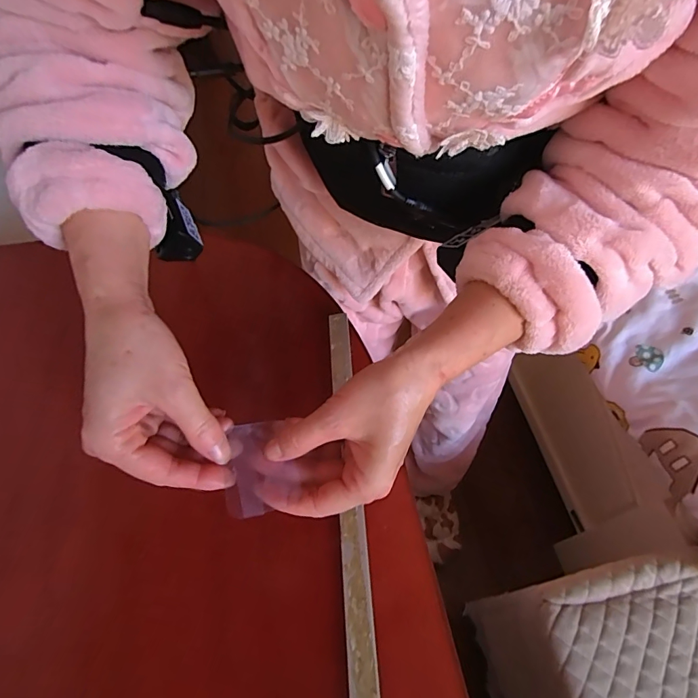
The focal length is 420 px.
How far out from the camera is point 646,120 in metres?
0.219

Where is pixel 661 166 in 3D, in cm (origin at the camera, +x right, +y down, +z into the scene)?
(16.2, -9.4, 21.6)

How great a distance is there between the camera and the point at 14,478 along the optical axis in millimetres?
320

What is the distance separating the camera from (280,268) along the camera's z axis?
662 millimetres

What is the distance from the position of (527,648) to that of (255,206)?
2.210 ft

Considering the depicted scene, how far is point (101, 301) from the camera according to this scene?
23.5 cm

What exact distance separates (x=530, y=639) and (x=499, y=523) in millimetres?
575

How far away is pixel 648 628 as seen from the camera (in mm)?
489

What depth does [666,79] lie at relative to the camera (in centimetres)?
19.2

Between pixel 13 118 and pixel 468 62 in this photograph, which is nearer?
pixel 468 62

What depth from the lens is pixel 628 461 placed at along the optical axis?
731mm

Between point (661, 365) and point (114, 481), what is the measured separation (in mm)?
715

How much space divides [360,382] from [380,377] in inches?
0.48

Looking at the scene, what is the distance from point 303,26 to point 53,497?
0.345 metres

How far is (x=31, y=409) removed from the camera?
35.4 centimetres

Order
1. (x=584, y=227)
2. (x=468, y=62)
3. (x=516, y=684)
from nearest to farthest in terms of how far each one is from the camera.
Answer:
1. (x=468, y=62)
2. (x=584, y=227)
3. (x=516, y=684)

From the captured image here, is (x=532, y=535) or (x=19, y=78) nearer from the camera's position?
(x=19, y=78)

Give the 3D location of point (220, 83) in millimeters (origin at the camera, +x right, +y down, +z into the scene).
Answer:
(-145, -300, 471)

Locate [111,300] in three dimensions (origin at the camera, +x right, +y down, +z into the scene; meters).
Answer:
(-0.135, -0.028, 0.237)

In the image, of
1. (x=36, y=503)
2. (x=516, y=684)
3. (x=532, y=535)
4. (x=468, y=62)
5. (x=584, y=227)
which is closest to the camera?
(x=468, y=62)

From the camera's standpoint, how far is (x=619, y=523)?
2.476ft

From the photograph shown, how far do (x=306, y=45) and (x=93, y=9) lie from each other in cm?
13.3

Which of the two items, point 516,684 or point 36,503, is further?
point 516,684
